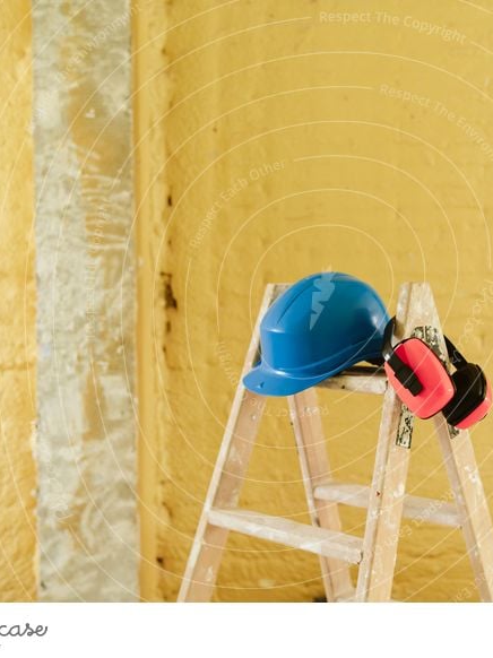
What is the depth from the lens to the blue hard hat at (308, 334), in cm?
173.7
